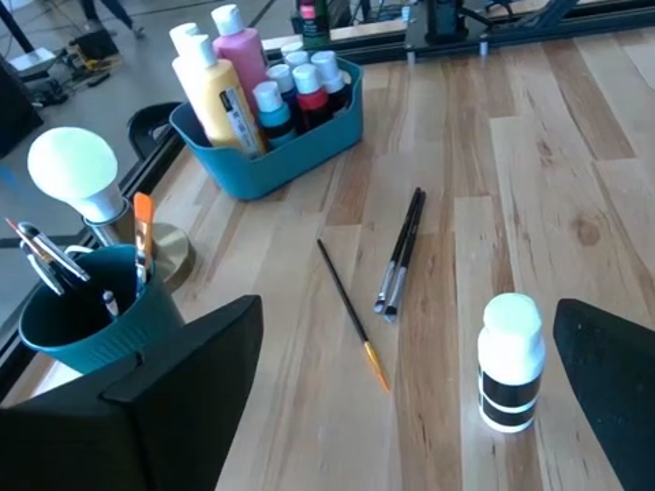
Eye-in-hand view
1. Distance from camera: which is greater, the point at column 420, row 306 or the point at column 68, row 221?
The point at column 68, row 221
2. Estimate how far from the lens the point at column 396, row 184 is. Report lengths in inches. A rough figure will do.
Approx. 18 inches
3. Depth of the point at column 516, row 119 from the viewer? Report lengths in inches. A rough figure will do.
Approx. 19 inches
